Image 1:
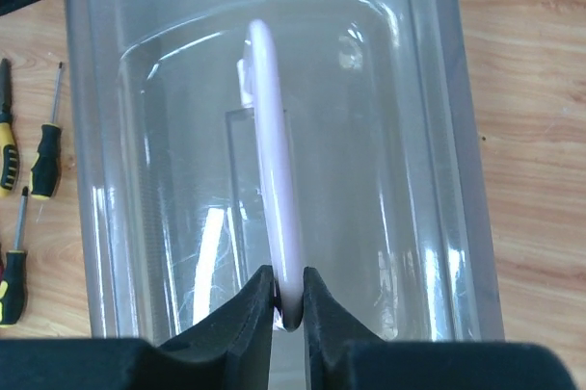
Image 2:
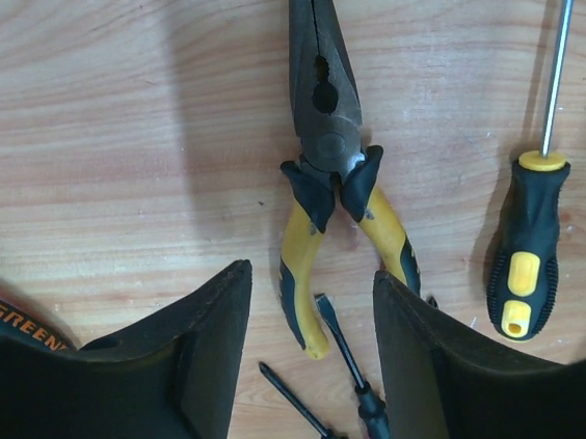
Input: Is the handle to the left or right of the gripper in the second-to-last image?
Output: left
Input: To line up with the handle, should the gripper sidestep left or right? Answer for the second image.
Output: right
